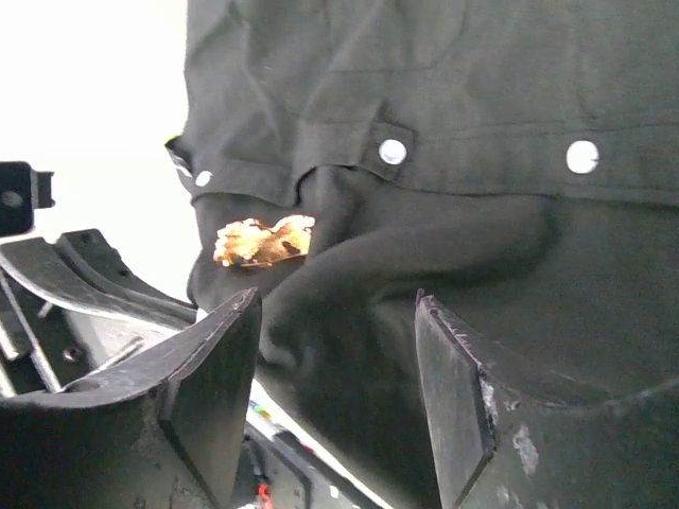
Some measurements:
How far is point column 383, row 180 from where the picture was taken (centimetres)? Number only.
24.3
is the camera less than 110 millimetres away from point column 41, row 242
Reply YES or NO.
NO.
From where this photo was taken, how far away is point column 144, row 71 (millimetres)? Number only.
634
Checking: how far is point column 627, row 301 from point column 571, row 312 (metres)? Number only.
0.021
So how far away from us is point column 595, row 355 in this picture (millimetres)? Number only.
176
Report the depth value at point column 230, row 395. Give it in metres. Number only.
0.113
